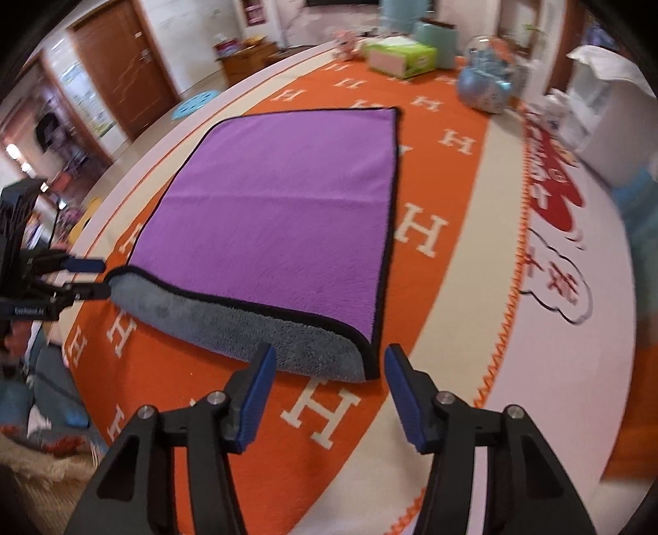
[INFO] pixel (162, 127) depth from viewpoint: 196.3 centimetres
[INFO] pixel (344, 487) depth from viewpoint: 13.9 centimetres
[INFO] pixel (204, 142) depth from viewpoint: 30.7 centimetres
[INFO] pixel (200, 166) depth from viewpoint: 28.1 centimetres
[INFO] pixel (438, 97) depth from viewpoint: 32.4 centimetres
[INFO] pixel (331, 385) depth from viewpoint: 17.1 centimetres
